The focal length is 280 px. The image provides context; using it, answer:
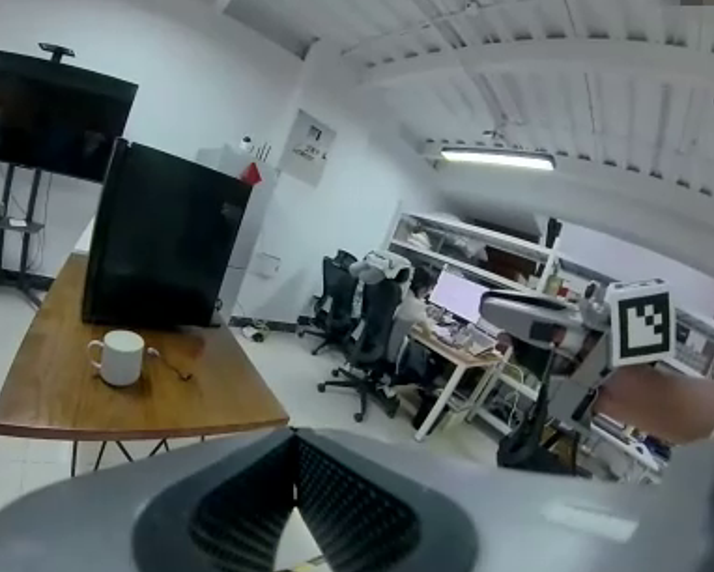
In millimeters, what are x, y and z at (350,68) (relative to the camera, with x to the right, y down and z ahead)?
(40, -2188, 2496)

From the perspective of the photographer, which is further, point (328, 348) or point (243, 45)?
point (328, 348)

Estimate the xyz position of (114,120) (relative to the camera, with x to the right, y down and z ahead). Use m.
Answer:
(-1.433, -1.084, 1.200)

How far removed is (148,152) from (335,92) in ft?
8.265

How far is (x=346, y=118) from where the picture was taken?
8.677 feet

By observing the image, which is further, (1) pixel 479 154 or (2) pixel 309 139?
(1) pixel 479 154

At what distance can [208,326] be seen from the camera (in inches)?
30.78

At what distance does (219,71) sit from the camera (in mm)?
1799

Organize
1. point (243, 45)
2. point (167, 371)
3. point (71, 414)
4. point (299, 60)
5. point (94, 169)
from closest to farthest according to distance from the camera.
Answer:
point (71, 414) < point (167, 371) < point (94, 169) < point (243, 45) < point (299, 60)

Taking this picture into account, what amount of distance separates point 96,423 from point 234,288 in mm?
1844

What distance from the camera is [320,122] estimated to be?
96.18 inches

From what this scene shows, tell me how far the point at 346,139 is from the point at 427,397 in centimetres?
251.9

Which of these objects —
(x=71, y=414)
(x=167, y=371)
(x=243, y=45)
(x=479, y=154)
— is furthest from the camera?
(x=479, y=154)

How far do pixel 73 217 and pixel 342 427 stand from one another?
98.73 inches

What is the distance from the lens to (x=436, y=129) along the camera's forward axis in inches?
132.14

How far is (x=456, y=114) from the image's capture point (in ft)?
9.443

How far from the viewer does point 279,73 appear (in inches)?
84.34

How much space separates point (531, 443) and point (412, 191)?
3.279 metres

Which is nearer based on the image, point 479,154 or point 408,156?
point 479,154

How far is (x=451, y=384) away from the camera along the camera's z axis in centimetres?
198.0

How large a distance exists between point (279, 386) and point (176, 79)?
252.1cm

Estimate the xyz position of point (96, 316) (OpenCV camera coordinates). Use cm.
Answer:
(-65.3, 7.7, 52.0)

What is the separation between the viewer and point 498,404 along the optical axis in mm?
2775
